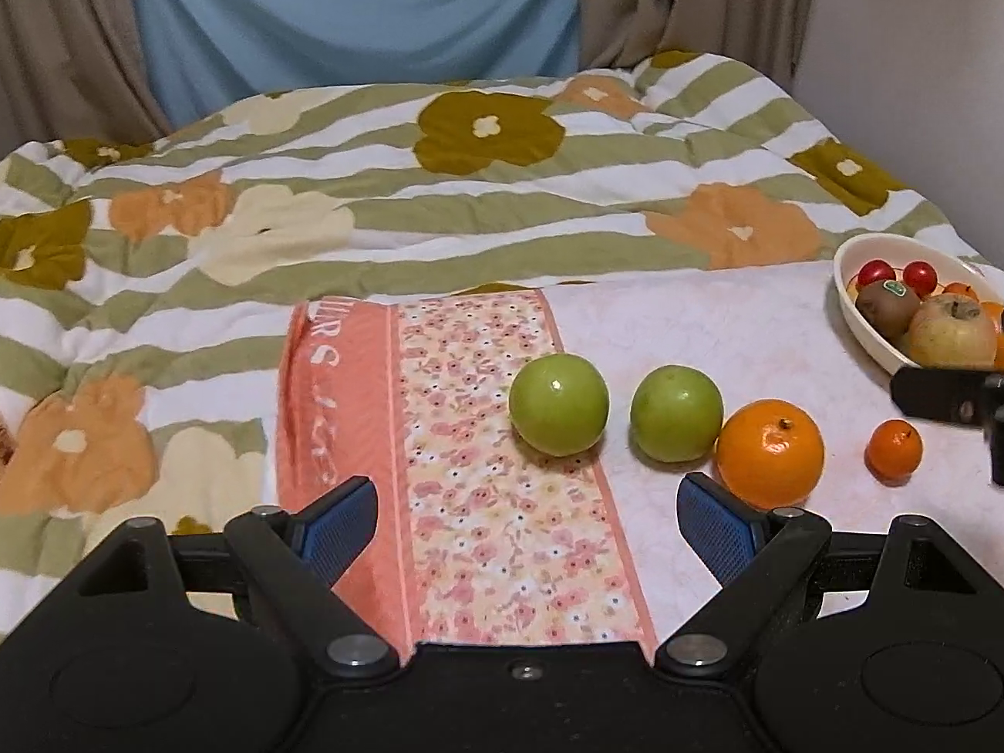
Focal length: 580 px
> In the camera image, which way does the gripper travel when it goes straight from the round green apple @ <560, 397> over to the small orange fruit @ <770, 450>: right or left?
right
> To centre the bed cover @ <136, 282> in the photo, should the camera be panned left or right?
left
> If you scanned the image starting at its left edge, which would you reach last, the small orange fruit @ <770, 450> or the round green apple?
the small orange fruit
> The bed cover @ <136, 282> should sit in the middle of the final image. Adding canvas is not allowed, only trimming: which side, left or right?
right
